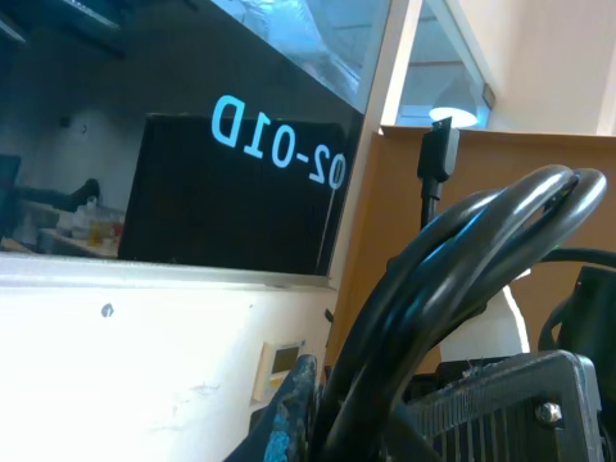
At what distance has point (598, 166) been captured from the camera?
0.707m

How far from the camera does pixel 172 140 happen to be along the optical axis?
68.3cm

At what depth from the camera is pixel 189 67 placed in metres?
0.680

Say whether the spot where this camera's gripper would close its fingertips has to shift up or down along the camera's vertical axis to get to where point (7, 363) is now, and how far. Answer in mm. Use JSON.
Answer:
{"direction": "down", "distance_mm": 122}

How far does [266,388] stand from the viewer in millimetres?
880

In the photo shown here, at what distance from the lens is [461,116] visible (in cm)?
173.6

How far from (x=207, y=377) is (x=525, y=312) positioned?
610 millimetres

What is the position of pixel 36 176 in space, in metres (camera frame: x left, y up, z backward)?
(0.336, 0.068, -0.548)

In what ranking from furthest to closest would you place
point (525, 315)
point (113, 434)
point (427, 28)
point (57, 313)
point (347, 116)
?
1. point (427, 28)
2. point (347, 116)
3. point (525, 315)
4. point (113, 434)
5. point (57, 313)

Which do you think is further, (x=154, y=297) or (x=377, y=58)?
(x=377, y=58)

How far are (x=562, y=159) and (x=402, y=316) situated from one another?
2.745 feet

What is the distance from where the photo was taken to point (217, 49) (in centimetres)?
71.3

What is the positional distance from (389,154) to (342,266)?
1.006ft

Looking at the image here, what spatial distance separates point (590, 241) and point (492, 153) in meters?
0.262

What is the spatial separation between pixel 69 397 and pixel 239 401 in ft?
1.109

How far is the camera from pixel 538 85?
5.950ft

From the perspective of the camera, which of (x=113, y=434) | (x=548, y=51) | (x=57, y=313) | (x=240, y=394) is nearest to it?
(x=57, y=313)

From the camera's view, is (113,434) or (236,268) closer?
(113,434)

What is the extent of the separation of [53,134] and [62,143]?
0.047ft

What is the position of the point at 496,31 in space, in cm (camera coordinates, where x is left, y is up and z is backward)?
(-76.9, 81.8, -163.2)

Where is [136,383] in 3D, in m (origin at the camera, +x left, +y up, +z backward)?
(0.258, -0.231, -0.655)

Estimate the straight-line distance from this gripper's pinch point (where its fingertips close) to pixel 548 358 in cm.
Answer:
8.4

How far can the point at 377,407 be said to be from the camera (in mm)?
68

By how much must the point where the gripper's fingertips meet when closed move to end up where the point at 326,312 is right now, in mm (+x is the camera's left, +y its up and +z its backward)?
(-40, -168, -941)

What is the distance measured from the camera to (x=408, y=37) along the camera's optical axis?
1.088 m

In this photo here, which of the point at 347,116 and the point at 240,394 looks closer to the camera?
the point at 240,394

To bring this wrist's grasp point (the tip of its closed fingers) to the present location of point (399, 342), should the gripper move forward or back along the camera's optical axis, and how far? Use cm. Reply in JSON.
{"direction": "back", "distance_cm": 2.2}
